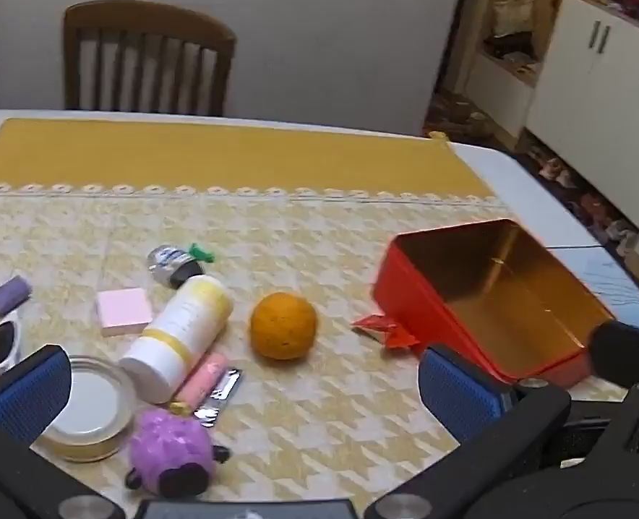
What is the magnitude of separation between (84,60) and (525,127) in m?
2.393

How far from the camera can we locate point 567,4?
2.355 m

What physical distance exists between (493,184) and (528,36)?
2.790m

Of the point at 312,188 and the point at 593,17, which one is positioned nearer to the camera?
the point at 312,188

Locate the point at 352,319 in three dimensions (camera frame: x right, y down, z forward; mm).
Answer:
(30, 54, 491)

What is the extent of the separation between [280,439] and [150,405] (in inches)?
3.78

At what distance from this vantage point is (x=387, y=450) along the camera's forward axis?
15.11 inches

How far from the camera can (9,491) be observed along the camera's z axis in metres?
0.060

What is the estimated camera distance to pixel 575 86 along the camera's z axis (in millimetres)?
2405

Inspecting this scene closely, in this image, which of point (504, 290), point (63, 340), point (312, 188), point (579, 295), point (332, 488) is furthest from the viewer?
point (312, 188)

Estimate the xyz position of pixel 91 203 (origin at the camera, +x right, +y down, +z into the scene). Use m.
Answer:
(-0.240, -0.058, 0.534)

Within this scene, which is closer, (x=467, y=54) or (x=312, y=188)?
(x=312, y=188)

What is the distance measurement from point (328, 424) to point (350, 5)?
49.34 inches

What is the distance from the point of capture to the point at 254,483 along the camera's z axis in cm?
33.9

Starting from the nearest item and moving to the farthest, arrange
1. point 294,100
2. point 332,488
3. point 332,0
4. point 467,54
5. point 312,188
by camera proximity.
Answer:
point 332,488 < point 312,188 < point 332,0 < point 294,100 < point 467,54

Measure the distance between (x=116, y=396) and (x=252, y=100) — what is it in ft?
4.031

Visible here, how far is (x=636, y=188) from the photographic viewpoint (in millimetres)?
2126

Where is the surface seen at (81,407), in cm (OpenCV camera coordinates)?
(-15.6, 10.2, 32.8)

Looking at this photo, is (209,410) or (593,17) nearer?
(209,410)

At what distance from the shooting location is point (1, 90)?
1.188 metres

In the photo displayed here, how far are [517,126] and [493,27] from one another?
27.64 inches

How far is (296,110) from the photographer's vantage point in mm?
1509

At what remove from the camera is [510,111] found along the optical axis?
2.915 m
